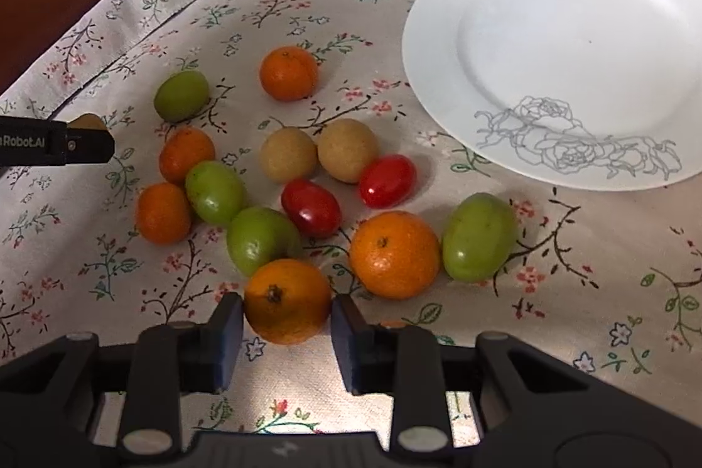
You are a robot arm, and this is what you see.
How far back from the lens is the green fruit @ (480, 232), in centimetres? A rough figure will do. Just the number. 15
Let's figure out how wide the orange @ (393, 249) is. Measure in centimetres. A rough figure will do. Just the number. 3
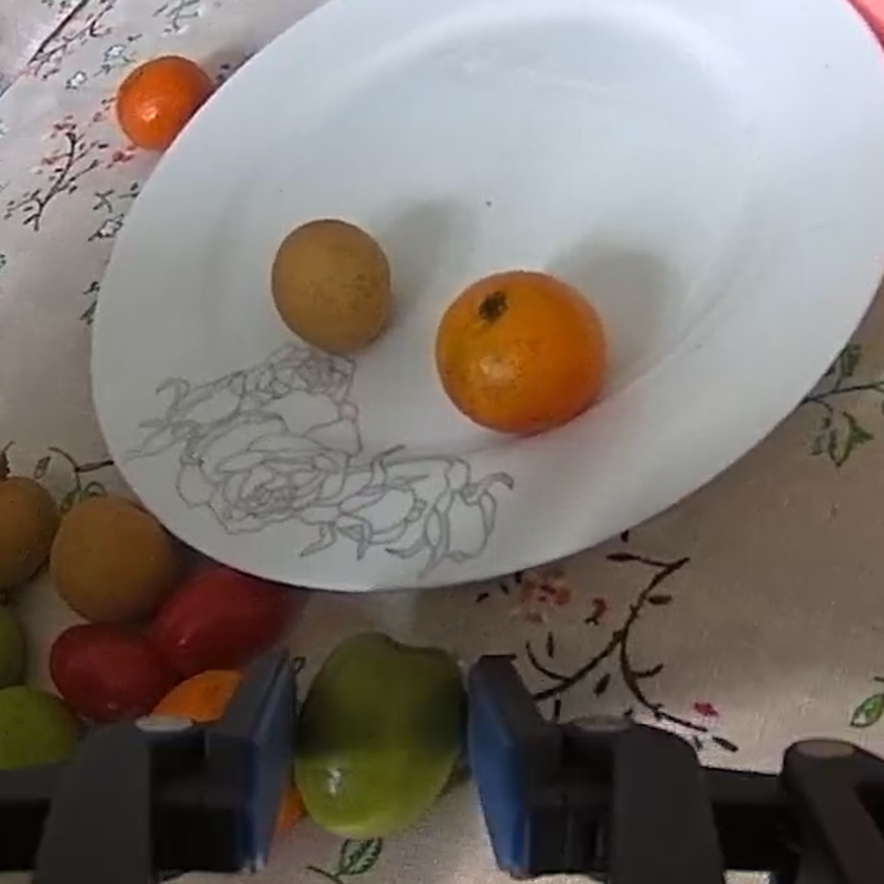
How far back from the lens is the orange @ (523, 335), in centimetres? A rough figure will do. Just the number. 18
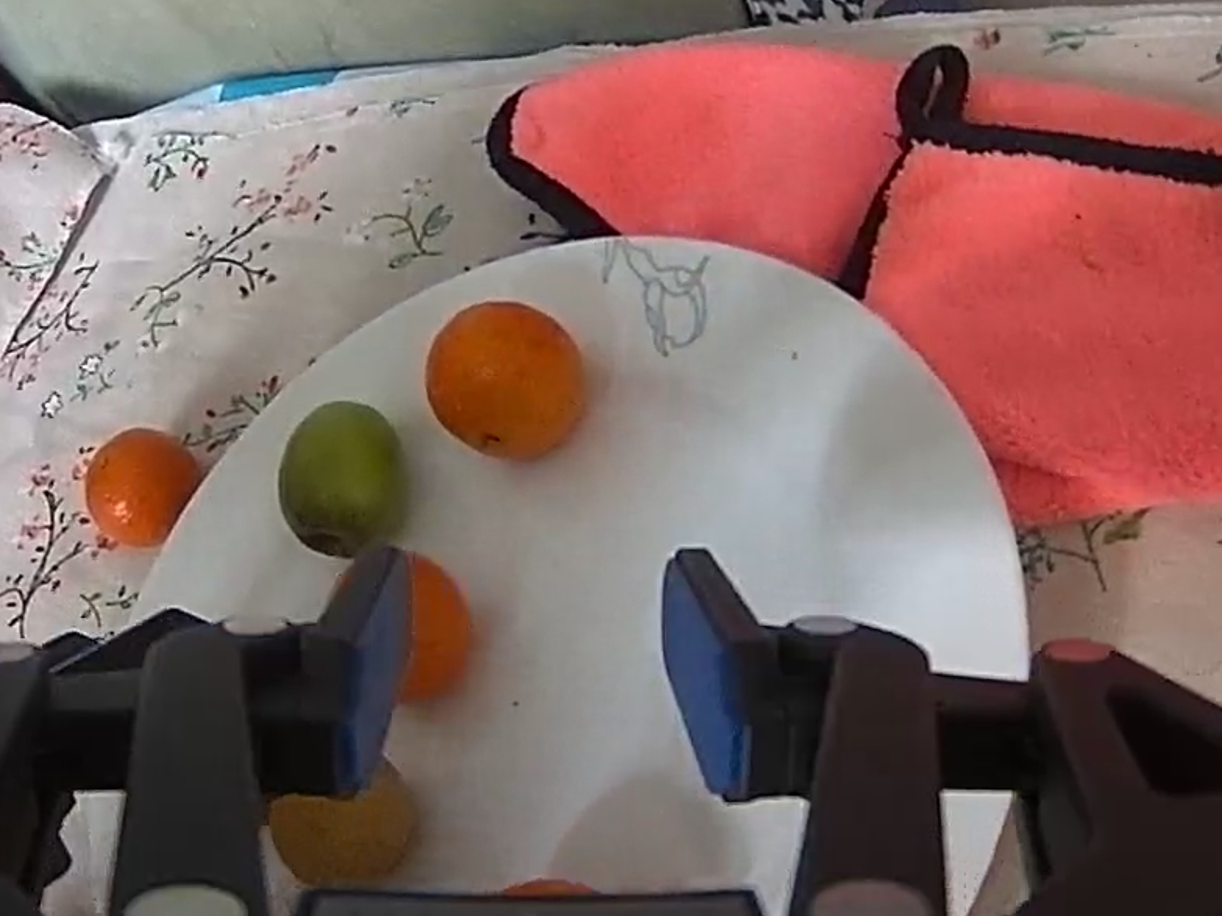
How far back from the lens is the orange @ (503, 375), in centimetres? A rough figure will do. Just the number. 23
